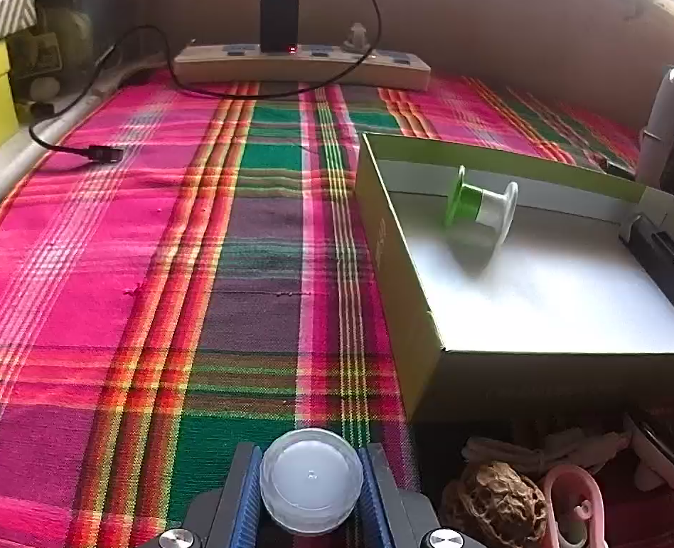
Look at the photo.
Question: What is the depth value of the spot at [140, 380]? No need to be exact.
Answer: In camera coordinates, the spot at [140, 380] has a depth of 138 mm.

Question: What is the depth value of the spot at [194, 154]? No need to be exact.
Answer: In camera coordinates, the spot at [194, 154] has a depth of 264 mm.

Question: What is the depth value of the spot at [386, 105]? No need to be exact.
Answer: In camera coordinates, the spot at [386, 105] has a depth of 370 mm.

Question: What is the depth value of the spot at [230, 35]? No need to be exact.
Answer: In camera coordinates, the spot at [230, 35] has a depth of 515 mm.

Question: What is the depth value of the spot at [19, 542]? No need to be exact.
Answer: In camera coordinates, the spot at [19, 542] has a depth of 87 mm.

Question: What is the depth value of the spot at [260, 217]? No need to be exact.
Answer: In camera coordinates, the spot at [260, 217] has a depth of 216 mm.

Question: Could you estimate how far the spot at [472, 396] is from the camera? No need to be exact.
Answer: From the viewpoint of this photo, the spot at [472, 396] is 126 mm away.

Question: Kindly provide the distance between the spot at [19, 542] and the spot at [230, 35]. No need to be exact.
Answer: The real-world distance between the spot at [19, 542] and the spot at [230, 35] is approximately 588 mm.

